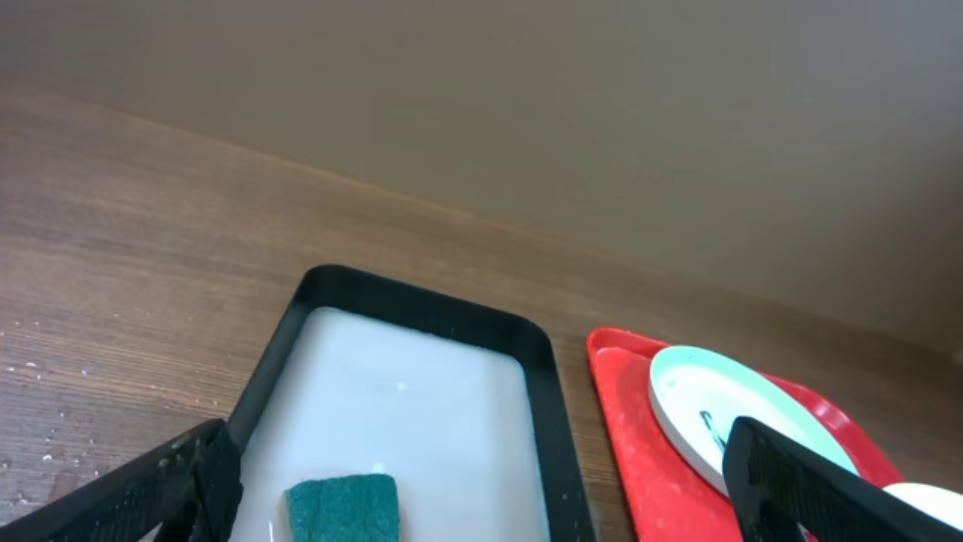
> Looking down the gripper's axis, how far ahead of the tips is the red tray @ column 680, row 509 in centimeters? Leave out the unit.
15.2
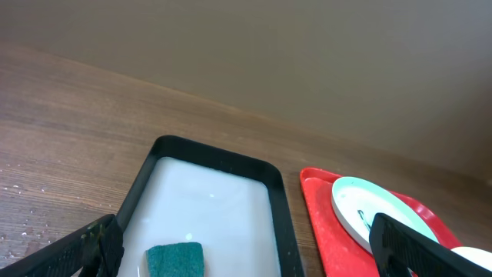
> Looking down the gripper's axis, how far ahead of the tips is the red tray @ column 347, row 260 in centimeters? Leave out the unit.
15.2
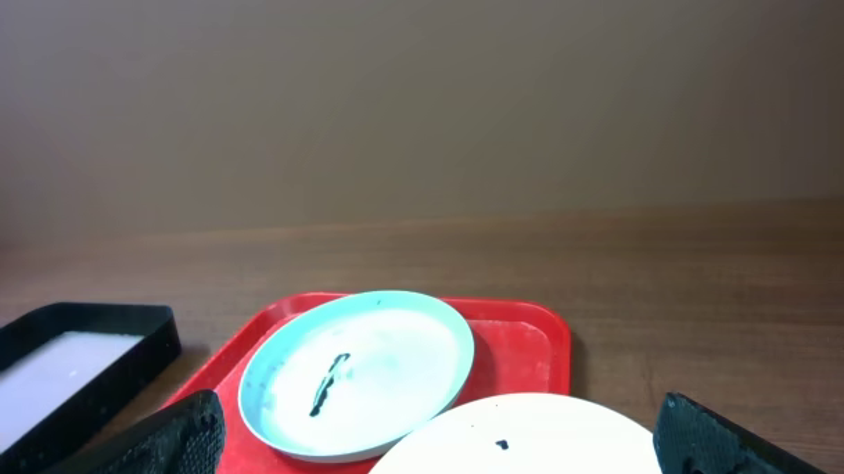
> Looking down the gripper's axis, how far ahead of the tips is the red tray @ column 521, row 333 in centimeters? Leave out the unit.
25.9
